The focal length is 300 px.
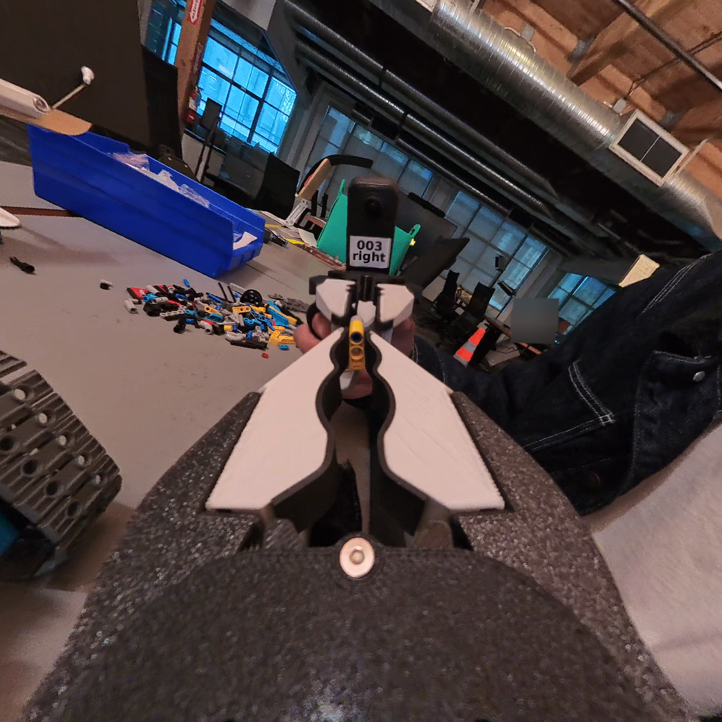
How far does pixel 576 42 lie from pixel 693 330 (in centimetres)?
467.3

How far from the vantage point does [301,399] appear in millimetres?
92

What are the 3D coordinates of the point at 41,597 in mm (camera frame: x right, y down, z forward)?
(-136, 101, 129)

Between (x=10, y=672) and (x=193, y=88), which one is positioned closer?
(x=10, y=672)

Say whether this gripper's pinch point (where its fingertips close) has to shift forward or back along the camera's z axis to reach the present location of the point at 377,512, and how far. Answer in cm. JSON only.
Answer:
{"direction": "forward", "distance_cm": 9.0}

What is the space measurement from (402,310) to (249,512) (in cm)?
15.4

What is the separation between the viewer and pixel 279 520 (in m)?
0.061

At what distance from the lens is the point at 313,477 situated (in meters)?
0.069

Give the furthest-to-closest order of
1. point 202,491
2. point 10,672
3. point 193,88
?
point 193,88 → point 10,672 → point 202,491

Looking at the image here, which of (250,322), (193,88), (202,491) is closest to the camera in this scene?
(202,491)

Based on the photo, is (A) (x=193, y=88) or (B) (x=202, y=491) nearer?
(B) (x=202, y=491)

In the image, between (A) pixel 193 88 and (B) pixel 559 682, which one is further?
(A) pixel 193 88

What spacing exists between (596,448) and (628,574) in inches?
4.01

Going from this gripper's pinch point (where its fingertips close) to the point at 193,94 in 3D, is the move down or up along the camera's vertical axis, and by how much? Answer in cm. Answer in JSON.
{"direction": "up", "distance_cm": 295.9}

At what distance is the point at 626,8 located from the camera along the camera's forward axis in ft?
6.516

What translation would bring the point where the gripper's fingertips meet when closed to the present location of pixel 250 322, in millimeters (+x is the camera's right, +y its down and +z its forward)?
(-151, -38, 262)

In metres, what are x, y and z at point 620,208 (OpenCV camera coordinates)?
(3.701, -2.171, 4.324)

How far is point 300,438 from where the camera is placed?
0.079 meters

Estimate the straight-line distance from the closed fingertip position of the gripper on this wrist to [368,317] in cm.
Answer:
4.3

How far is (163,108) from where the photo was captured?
1265 mm

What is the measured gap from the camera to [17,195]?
1.367ft

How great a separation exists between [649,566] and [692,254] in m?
5.990

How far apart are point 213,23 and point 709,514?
741.4cm

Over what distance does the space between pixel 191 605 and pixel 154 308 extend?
0.370 metres

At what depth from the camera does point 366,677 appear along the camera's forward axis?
0.040 m

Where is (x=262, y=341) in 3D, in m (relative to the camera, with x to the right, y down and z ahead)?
(-0.130, -0.026, 0.399)

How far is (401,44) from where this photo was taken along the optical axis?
159.22 inches
